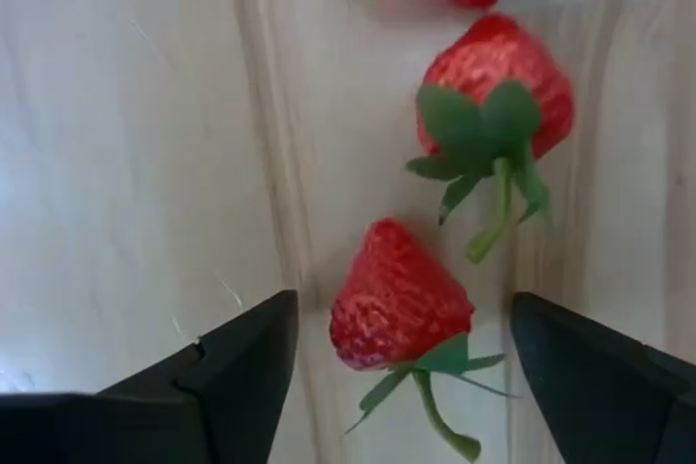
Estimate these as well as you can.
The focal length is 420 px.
Q1. Distance between end-effector fingertips and the red strawberry @ 396,309?
A1. The red strawberry @ 396,309 is 24 millimetres away.

